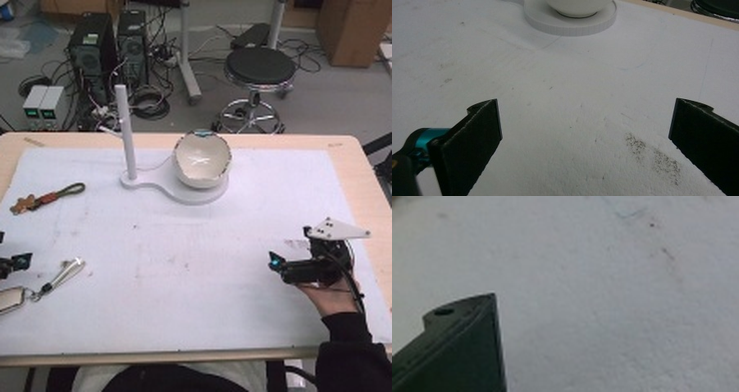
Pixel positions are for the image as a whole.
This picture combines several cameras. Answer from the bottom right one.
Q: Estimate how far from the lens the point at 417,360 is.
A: 2.8 in
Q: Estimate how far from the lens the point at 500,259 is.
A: 6.9 in
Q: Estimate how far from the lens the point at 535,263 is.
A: 6.9 in
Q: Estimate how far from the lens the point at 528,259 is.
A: 6.9 in
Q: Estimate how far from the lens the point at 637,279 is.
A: 6.7 in
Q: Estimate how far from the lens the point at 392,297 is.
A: 6.7 in
